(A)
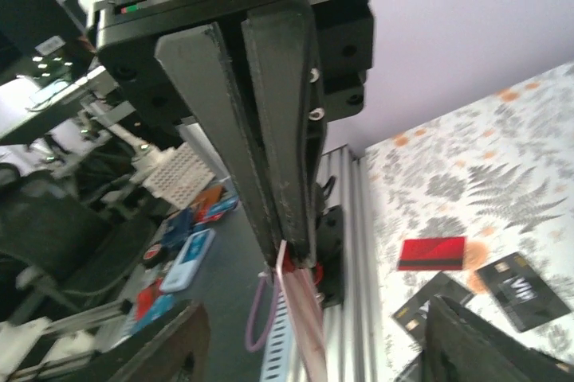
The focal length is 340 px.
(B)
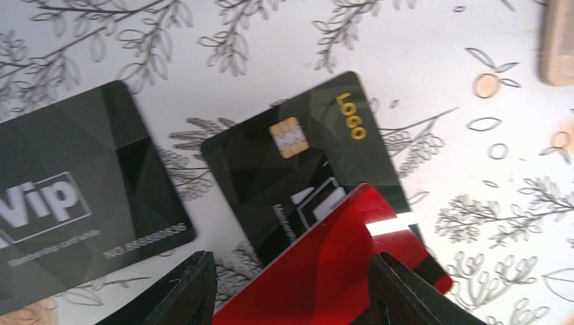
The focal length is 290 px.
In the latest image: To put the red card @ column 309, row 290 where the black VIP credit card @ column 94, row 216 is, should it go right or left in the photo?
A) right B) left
B
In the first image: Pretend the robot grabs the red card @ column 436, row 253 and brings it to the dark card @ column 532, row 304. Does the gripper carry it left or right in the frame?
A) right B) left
A
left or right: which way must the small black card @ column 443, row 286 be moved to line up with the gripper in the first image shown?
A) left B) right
A
